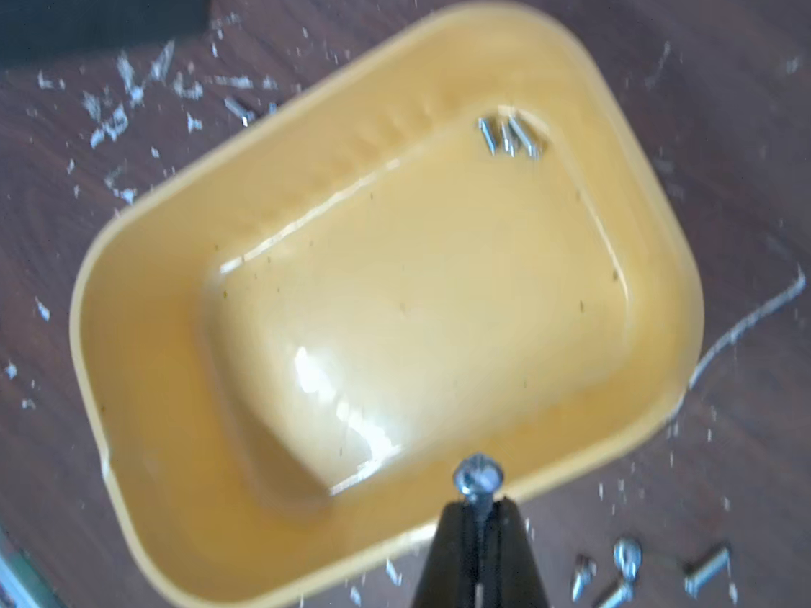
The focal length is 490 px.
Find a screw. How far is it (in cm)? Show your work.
Position in the image: (716, 560)
Opposite edges: (685, 589), (728, 550)
Size in the image = sqrt((728 - 685)^2 + (589 - 550)^2) = 58 px
Actual size: about 2.5 cm
Depth = focal length * actual size / size in the image = 490 * 2.5 / 58 = 21.1 cm
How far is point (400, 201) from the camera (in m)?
0.252
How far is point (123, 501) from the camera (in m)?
0.199
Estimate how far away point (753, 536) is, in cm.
21.2
